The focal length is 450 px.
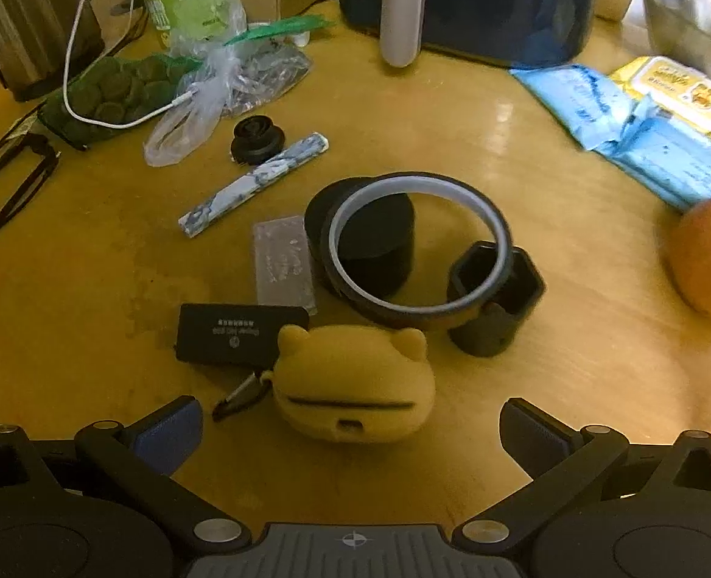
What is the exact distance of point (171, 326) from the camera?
0.254m

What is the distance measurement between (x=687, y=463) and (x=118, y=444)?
0.115m

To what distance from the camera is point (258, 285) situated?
259mm

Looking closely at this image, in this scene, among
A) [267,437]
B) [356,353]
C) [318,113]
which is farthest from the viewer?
[318,113]

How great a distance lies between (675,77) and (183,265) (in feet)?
1.430

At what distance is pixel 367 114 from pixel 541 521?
336mm

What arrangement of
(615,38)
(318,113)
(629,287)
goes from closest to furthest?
(629,287), (318,113), (615,38)

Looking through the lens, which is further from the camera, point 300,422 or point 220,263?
point 220,263

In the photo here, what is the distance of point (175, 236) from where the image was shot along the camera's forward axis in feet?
0.955

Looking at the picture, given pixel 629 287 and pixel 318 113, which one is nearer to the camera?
pixel 629 287

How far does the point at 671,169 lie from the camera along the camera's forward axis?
25.9 cm

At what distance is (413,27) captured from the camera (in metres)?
0.308

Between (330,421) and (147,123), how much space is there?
12.79 inches

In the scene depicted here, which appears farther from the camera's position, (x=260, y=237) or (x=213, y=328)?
(x=260, y=237)

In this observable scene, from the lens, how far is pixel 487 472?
0.657 feet

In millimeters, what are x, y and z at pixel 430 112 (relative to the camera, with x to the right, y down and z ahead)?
(60, -140, 343)

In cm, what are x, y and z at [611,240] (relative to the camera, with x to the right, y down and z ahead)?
(16.9, -3.2, 26.7)

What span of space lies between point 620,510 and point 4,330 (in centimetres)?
36.2

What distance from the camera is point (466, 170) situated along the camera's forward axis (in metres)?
0.305

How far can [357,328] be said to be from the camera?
189mm

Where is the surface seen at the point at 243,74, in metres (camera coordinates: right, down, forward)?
(-0.097, -0.186, 0.357)

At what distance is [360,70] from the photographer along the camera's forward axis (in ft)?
1.255

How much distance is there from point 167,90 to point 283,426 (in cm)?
30.9
